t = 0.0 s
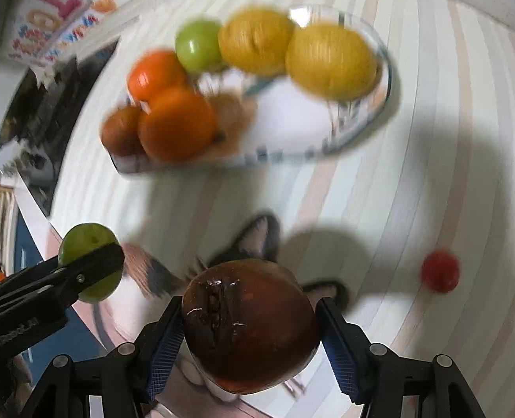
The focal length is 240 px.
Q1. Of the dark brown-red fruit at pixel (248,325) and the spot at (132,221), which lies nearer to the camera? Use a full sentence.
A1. Of the dark brown-red fruit at pixel (248,325) and the spot at (132,221), nearest the camera position is the dark brown-red fruit at pixel (248,325).

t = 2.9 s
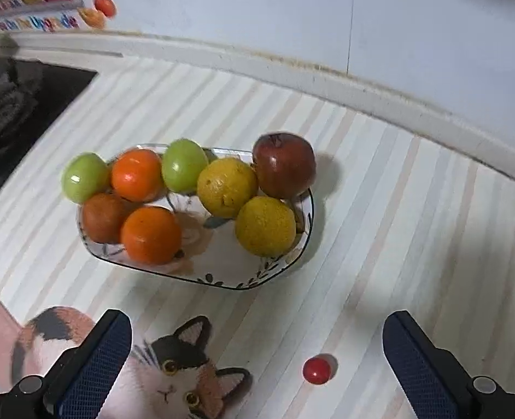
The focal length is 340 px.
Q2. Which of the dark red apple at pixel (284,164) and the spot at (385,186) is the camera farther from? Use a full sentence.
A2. Looking at the dark red apple at pixel (284,164) and the spot at (385,186), the one further back is the spot at (385,186).

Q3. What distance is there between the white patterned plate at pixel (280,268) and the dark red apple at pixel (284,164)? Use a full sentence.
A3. The distance from the white patterned plate at pixel (280,268) to the dark red apple at pixel (284,164) is 98 mm.

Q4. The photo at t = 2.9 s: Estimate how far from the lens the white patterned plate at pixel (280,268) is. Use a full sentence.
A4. The camera sees the white patterned plate at pixel (280,268) at a depth of 318 mm.

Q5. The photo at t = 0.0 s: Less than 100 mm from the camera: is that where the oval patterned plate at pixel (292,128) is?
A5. no

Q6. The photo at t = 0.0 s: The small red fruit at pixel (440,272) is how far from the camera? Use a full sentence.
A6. The depth at the small red fruit at pixel (440,272) is 106 mm.

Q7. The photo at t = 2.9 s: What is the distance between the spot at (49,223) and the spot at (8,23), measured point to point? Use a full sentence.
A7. The vector from the spot at (49,223) to the spot at (8,23) has a length of 784 mm.

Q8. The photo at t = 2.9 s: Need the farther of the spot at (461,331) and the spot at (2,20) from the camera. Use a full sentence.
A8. Seen from the camera, of the spot at (461,331) and the spot at (2,20) the further one is the spot at (2,20).

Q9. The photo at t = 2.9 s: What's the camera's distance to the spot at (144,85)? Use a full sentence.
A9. The spot at (144,85) appears at a camera distance of 521 mm.

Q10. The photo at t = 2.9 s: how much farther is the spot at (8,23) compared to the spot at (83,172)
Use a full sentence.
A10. The spot at (8,23) sits deeper in the scene than the spot at (83,172), by 341 mm.

